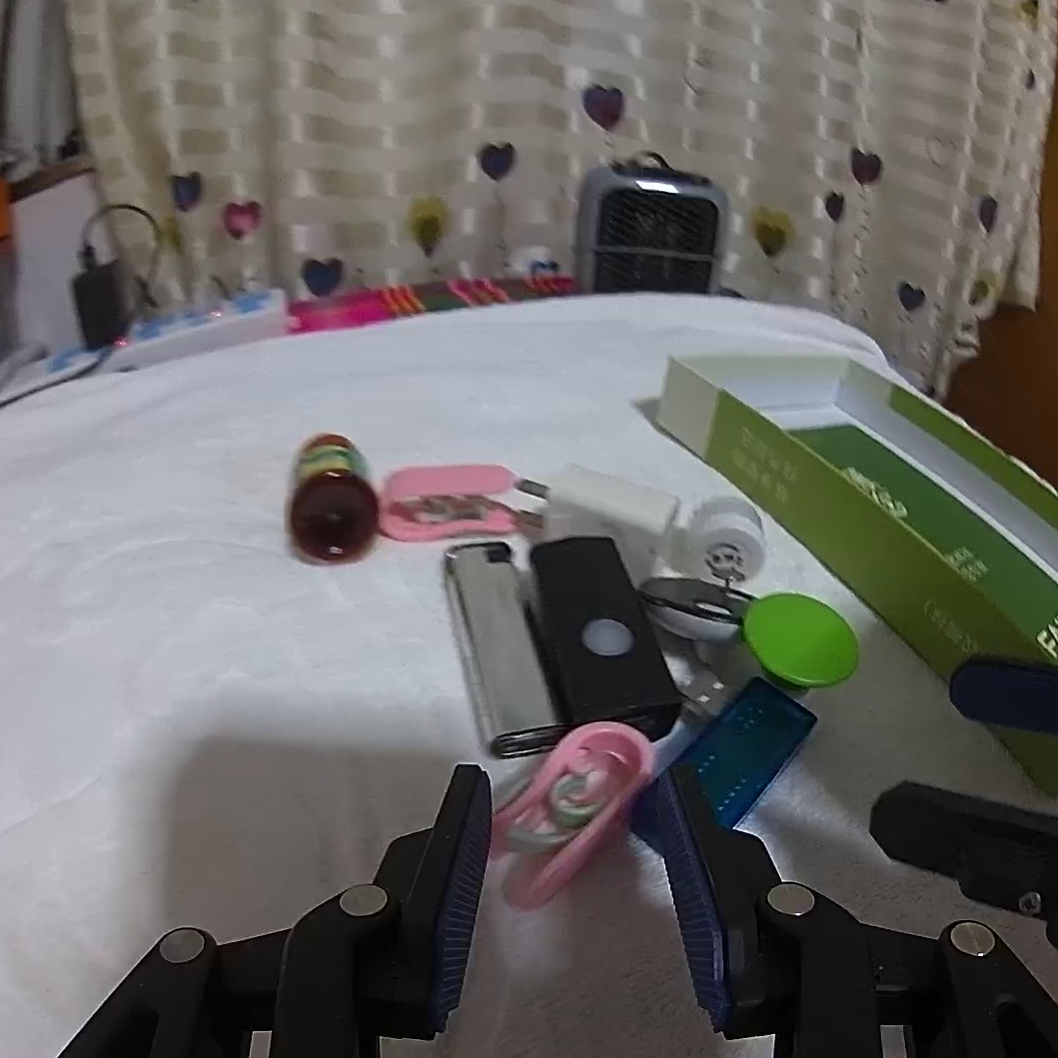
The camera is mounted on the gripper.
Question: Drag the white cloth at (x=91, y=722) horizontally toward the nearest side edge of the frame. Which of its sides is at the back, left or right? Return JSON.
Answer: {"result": "right"}

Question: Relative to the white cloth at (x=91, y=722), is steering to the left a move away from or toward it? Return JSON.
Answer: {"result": "toward"}

